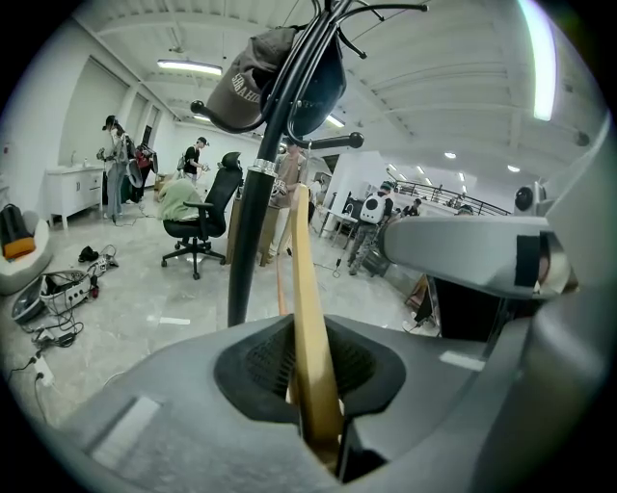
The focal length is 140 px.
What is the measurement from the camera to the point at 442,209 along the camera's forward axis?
337.8 centimetres

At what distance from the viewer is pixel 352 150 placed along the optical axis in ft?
12.259

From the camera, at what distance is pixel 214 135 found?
3743 millimetres

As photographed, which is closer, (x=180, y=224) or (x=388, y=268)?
(x=180, y=224)

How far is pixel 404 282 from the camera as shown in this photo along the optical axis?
2.416 meters

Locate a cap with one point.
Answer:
(245, 90)

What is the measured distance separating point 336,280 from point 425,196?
4.147 metres

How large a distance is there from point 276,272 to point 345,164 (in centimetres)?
375.8

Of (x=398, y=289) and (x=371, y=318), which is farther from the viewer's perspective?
(x=398, y=289)

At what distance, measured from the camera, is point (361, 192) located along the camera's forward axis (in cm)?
403.8

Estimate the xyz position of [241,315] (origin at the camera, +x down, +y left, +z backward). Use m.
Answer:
(0.180, 0.172, -0.334)

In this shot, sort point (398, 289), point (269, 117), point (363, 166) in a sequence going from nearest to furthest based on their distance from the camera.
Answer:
point (269, 117)
point (398, 289)
point (363, 166)

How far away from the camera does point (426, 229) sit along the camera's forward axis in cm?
5.8

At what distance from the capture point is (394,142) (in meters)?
2.587

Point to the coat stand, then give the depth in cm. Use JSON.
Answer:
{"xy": [254, 222], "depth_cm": 25.2}

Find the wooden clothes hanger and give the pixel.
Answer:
(311,327)

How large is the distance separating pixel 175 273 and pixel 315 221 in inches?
137.75

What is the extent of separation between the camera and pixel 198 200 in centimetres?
129.3

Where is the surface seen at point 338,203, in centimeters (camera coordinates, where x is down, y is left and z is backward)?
(-119.4, -86.2, -402.0)

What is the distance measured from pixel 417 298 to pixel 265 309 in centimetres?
233.6
